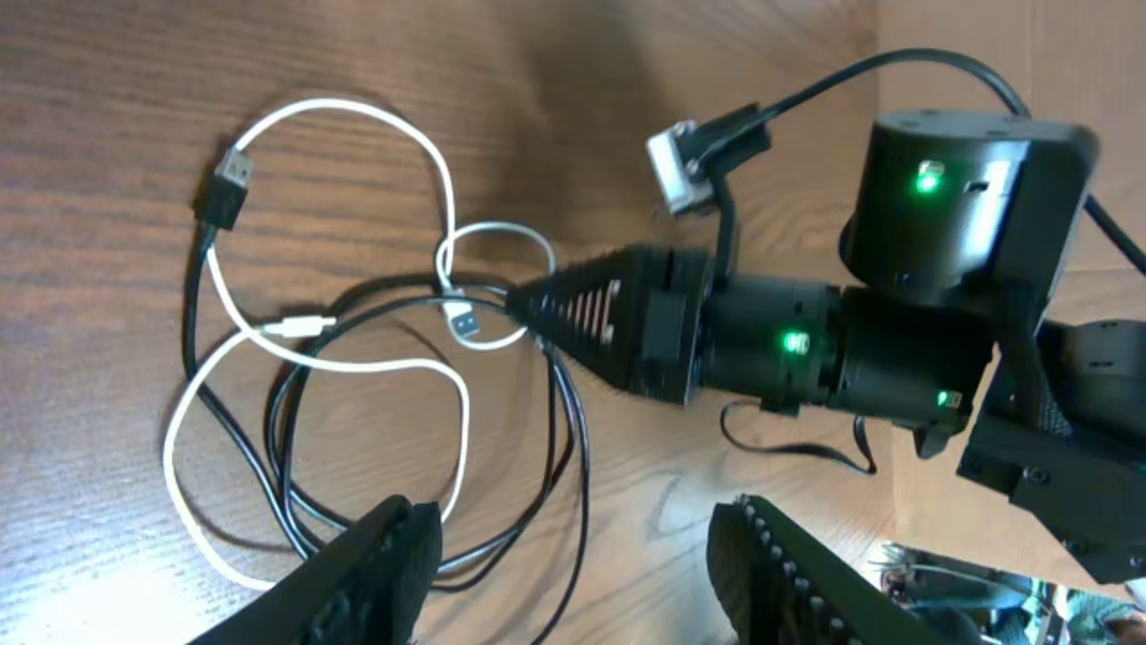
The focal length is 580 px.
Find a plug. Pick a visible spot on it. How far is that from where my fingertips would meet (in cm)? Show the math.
Where the fingertips would meet: at (571, 529), depth: about 9.5 cm
Plug: at (224, 187), depth: about 24.7 cm
Forward = object depth - fingertip depth = 24.7 - 9.5 = 15.2 cm
Right of the fingertips: about -15.0 cm
Down from the fingertips: about -9.2 cm
Total distance = sqrt(forward^2 + right^2 + down^2) = sqrt(15.2^2 + (-15.0)^2 + (-9.2)^2) = 23.3 cm
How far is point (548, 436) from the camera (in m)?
0.39
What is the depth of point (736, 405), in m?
0.55
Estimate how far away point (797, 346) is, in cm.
24.0
